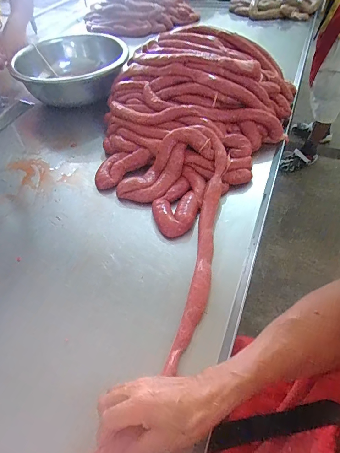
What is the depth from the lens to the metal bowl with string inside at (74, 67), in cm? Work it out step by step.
Edge pixels: (9, 71), (128, 55)
Physical span across the line of sight: about 36.0 cm
Apparent span = sqrt((128 - 9)^2 + (71 - 55)^2) = 120 px
Focal length: about 320 px
Distance = focal length * physical span / apparent span = 320 * 36.0 / 120 = 96.0 cm
